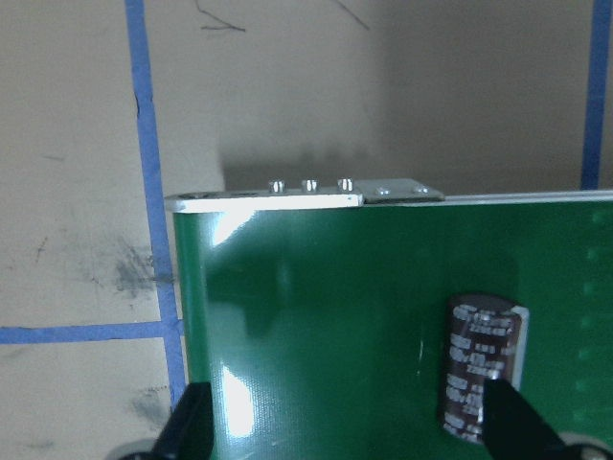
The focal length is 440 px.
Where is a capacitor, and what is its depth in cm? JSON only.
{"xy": [486, 323], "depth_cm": 18.9}
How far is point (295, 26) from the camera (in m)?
0.232
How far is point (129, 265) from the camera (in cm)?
25.8
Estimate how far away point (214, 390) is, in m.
0.203
